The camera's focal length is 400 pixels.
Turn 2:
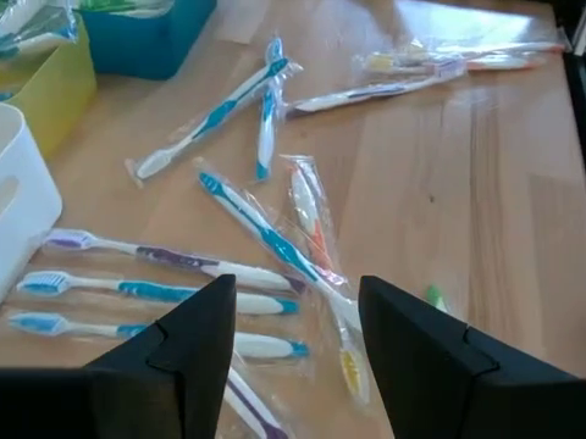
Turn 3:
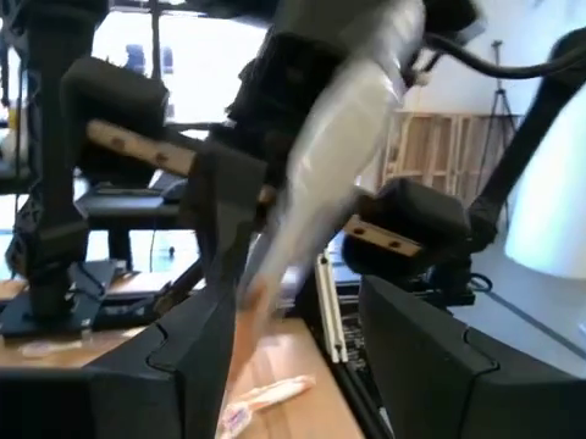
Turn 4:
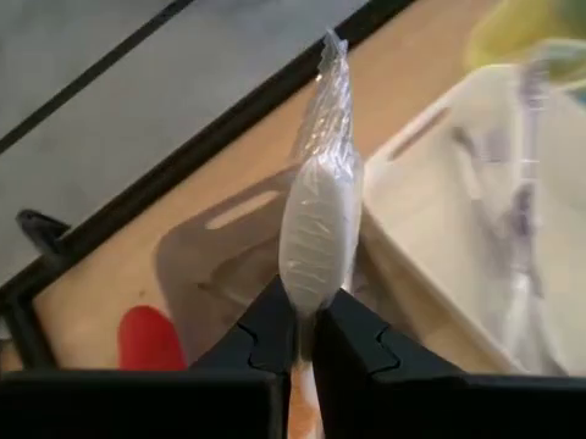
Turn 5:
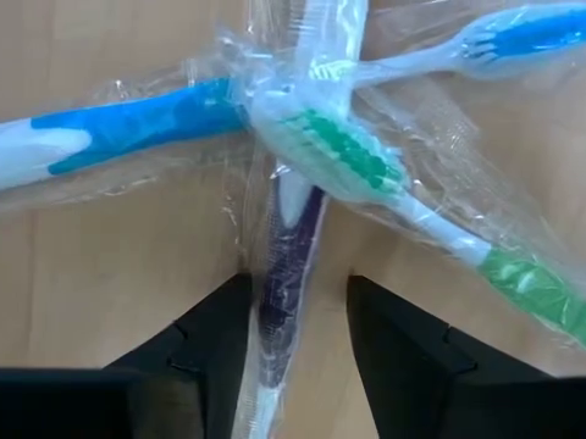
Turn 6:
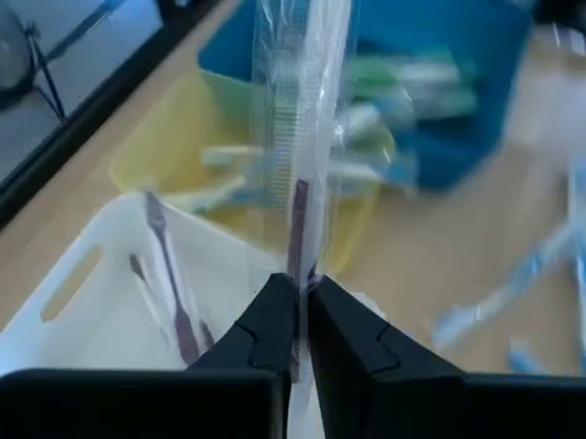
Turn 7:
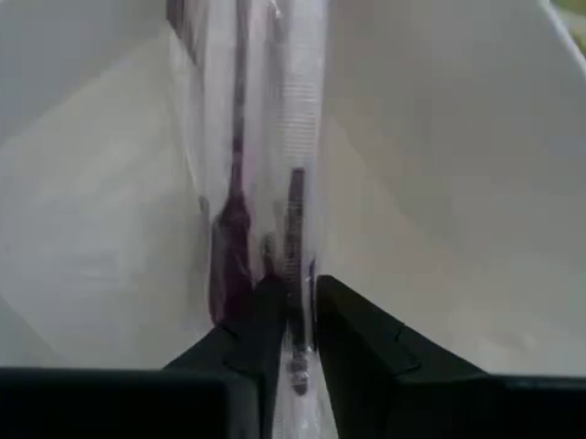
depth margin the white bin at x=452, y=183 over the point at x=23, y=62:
2 inches
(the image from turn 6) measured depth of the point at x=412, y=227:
13 inches
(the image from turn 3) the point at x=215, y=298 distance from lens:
3 inches
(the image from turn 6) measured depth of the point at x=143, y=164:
12 inches
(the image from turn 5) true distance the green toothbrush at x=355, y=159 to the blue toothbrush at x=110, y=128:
2 inches
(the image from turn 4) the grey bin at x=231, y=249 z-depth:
13 inches
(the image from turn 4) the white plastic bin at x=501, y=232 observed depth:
11 inches
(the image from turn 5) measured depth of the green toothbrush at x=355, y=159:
3 inches
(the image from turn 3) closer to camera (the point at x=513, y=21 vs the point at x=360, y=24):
The point at x=360, y=24
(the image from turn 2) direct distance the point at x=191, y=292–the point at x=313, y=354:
3 inches
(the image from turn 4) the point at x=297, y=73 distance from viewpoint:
15 inches
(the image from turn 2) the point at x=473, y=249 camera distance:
12 inches
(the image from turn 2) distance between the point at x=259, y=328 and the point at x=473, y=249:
7 inches
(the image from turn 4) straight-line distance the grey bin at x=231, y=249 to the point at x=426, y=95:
9 inches
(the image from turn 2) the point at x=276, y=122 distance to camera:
14 inches
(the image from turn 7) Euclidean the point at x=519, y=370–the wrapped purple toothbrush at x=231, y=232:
6 inches
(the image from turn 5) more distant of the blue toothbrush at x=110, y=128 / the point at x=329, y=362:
The point at x=329, y=362
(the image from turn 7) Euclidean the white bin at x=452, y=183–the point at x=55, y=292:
6 inches
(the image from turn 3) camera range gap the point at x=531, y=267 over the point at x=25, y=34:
108 inches
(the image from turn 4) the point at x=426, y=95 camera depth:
14 inches
